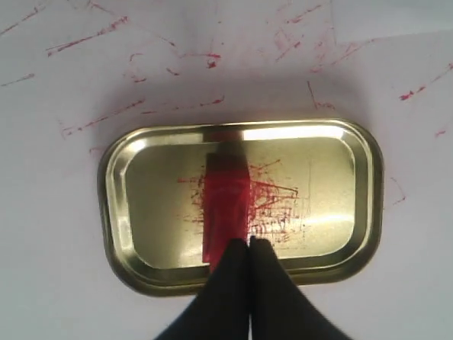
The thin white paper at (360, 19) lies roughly 125 mm from the fingertips.
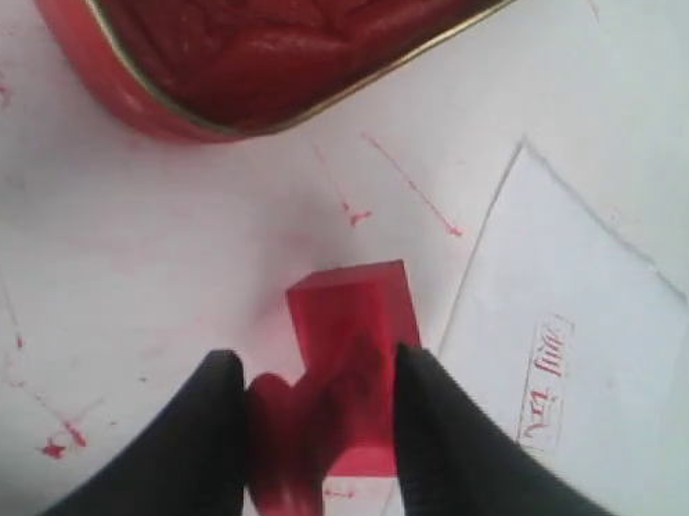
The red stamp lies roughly 111 mm from the fingertips.
